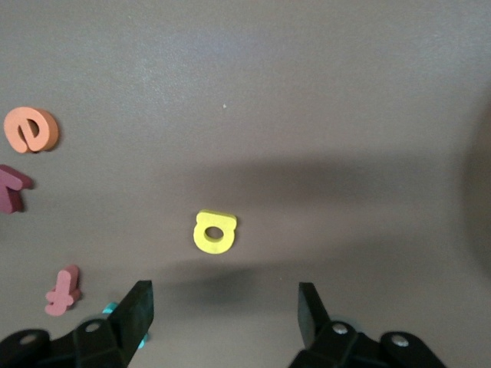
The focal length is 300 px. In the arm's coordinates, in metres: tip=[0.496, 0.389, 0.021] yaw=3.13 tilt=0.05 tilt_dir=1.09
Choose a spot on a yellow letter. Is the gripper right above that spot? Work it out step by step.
Yellow letter: pixel (215, 231)
Where the gripper would land: (231, 270)
Offset right in the image ≈ -0.010 m
Offset up in the image ≈ 0.027 m
Image right, in the arm's axes = (cos(yaw), sin(yaw)) = (cos(3.13), sin(3.13)) = (-1.000, 0.012)
Image up, in the arm's axes = (-sin(yaw), cos(yaw)) = (-0.012, -1.000)
Move = offset right × image right + offset up × image up = -0.010 × (-1.000, 0.012) + 0.027 × (-0.012, -1.000) = (0.010, -0.027) m
New position = tip + move = (0.496, 0.389) + (0.010, -0.027) = (0.506, 0.362) m
Length of the move = √(0.010² + (-0.027)²) = 0.029 m
Lined up (within 0.02 m)? 0.029 ≥ 0.02, so no
